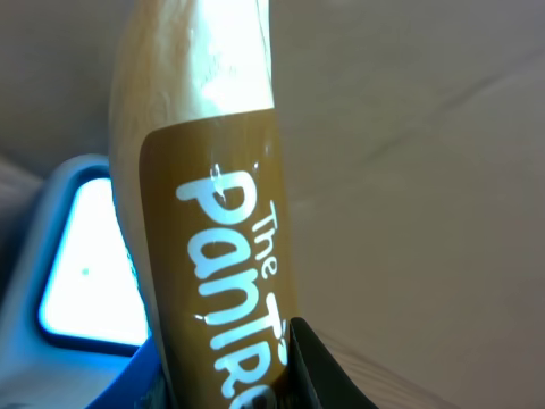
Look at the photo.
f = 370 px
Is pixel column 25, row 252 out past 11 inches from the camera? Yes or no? No.
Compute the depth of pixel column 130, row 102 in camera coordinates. 2.6 inches.
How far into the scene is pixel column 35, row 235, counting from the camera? 5.9 inches.
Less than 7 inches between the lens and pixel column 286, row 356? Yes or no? Yes.
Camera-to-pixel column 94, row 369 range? 5.9 inches.
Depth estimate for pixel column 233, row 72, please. 2.6 inches.
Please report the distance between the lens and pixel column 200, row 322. 2.6 inches.
